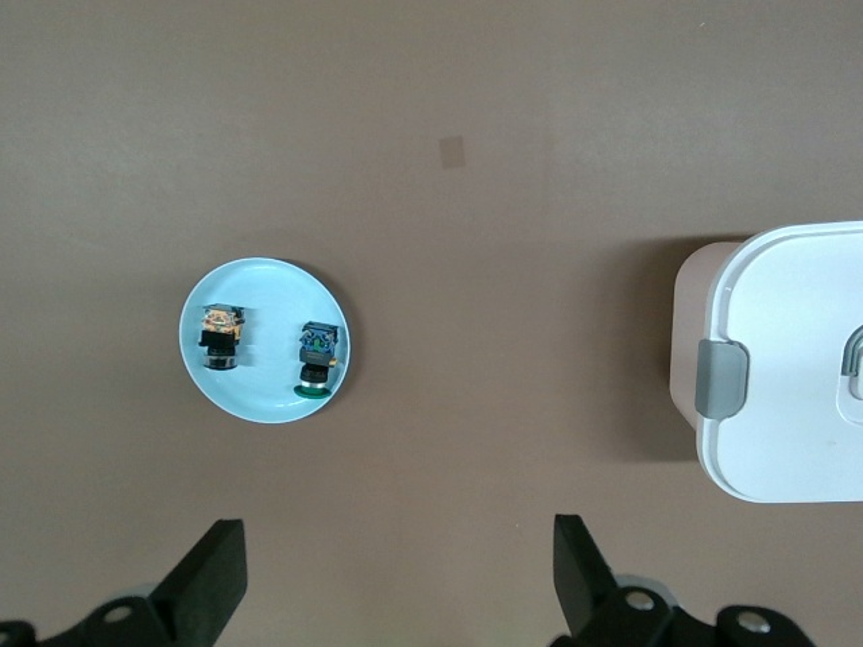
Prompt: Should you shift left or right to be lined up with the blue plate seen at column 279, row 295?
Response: Left

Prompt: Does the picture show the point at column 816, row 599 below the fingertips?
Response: Yes

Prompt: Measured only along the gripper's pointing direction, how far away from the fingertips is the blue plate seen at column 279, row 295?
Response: 0.402 metres

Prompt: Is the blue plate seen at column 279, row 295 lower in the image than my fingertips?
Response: No

